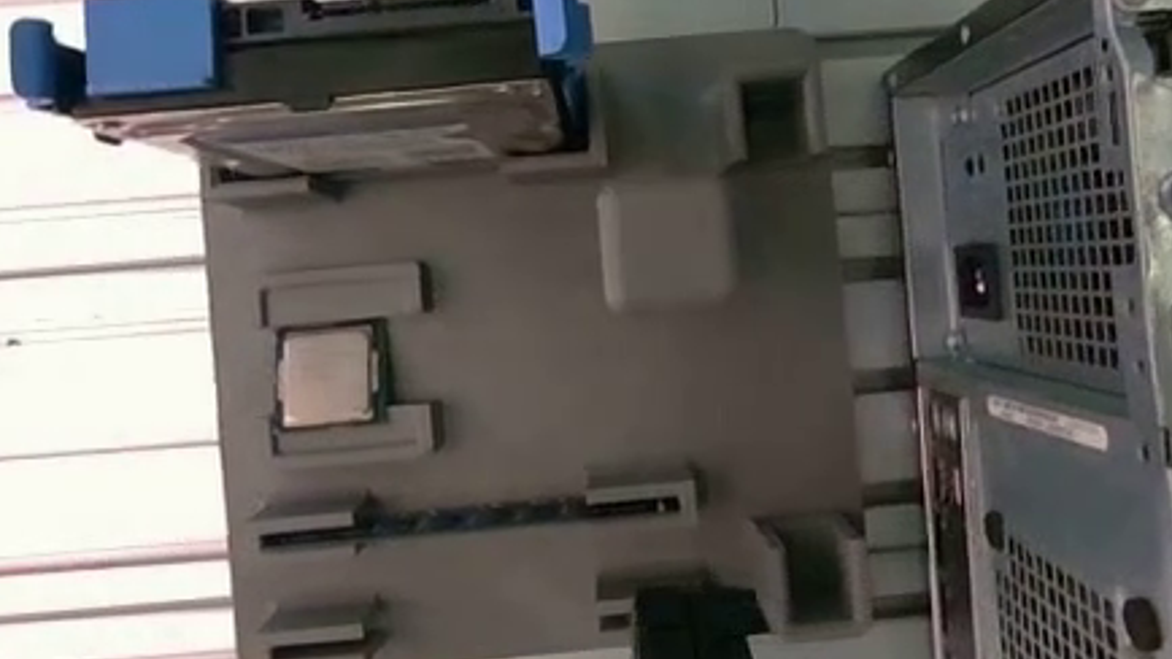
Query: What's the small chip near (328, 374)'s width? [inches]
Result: 1.3
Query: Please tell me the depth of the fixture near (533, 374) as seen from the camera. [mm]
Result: 367
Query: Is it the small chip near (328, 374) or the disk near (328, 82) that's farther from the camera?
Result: small chip
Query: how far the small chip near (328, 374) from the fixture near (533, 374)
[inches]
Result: 2.7
